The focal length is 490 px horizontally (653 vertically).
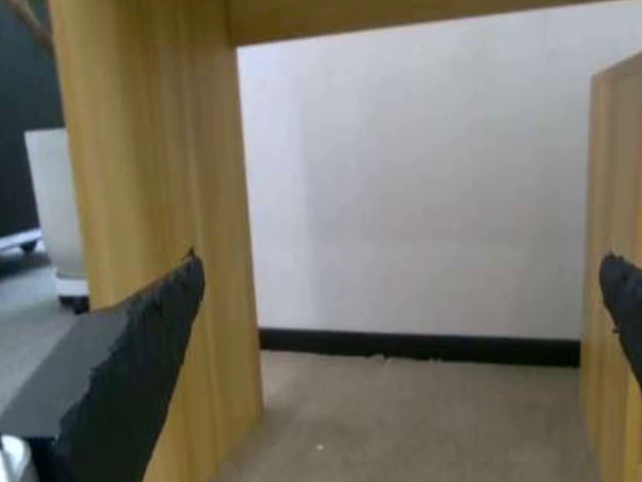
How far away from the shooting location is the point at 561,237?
108.7 centimetres

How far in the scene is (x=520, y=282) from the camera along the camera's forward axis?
1.13m

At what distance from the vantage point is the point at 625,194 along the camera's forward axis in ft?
2.09

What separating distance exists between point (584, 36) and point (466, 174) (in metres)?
0.33

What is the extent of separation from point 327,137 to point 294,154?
9.7cm

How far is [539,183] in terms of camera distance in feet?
3.59

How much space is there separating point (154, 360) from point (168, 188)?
731mm

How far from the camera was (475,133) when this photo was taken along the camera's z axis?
1.13m

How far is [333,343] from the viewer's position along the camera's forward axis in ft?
4.27

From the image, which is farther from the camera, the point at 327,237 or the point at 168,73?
the point at 327,237

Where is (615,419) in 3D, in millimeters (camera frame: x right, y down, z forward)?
(432, 195, 663)

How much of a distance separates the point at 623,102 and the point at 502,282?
0.54m

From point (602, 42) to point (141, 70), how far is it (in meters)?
0.92

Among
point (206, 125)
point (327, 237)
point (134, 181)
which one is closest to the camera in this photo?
point (134, 181)

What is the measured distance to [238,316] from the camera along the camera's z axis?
0.99 m

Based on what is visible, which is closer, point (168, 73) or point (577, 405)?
point (168, 73)

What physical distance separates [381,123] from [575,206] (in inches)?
18.89

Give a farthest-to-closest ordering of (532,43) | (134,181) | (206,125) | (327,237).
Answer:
(327,237)
(532,43)
(206,125)
(134,181)

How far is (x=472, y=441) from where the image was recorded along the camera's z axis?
88.9 centimetres

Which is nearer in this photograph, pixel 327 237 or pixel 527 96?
pixel 527 96

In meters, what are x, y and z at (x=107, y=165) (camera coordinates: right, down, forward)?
(-0.280, -0.074, 0.678)

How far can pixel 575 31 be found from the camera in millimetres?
1032

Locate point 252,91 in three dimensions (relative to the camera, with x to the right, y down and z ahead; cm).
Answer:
(-17.5, -29.1, 131.5)
